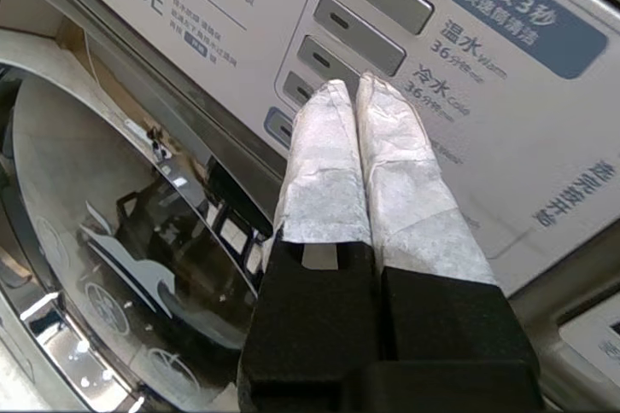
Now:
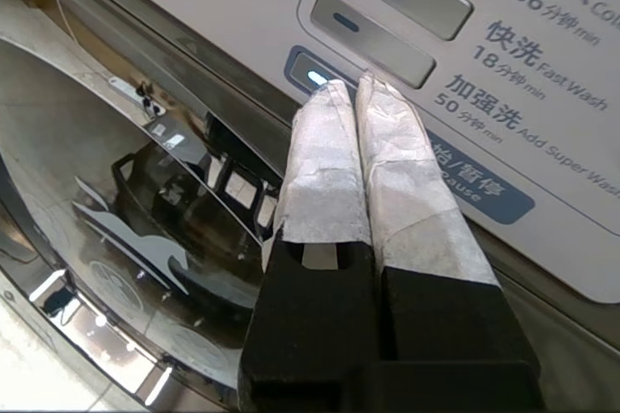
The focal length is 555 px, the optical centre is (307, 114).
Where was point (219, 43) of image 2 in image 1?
[220, 100]
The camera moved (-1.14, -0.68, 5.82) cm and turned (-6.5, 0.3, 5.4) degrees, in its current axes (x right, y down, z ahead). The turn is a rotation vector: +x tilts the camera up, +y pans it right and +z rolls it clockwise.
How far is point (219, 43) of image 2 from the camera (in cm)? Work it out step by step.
Same point in image 1: (220, 100)
Lens distortion: small
Without the rotation = (220, 100) rotated by (6.5, -0.3, -5.4) degrees = (212, 45)
Parallax in x = 212 - 219 = -7 px, too small to triangulate
Estimated depth: about 14.2 cm
